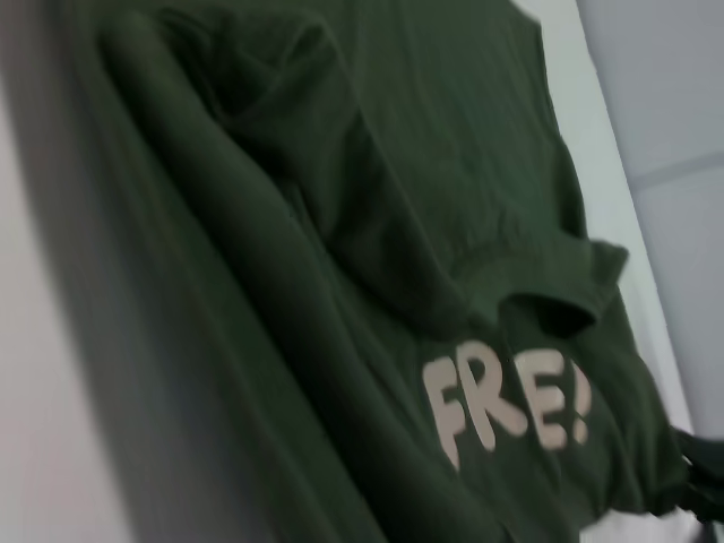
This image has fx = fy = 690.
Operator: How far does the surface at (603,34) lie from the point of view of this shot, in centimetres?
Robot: Somewhere near 92.4 centimetres.
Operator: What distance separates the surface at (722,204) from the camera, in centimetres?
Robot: Around 84.4 centimetres.
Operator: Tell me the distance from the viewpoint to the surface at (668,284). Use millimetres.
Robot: Roughly 871 millimetres from the viewpoint.
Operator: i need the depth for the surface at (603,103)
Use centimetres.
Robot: The depth is 89.8 centimetres.
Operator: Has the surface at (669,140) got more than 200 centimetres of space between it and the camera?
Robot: No.
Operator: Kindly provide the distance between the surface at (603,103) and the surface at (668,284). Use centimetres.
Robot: That's roughly 24.6 centimetres.
